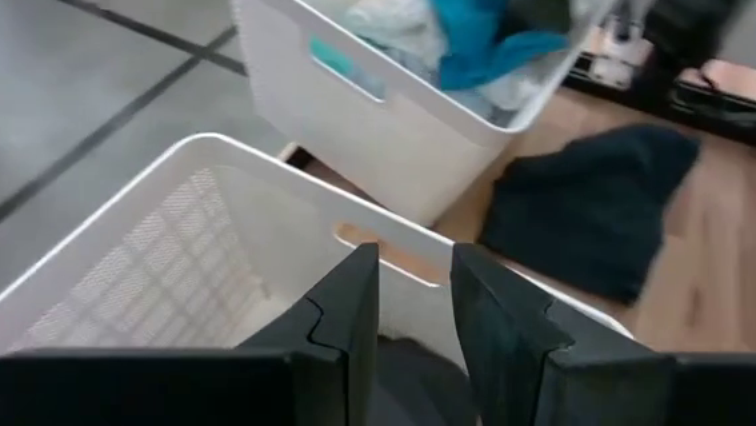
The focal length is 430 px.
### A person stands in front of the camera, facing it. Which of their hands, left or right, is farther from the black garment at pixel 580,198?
right

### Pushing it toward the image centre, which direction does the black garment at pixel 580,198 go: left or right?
left

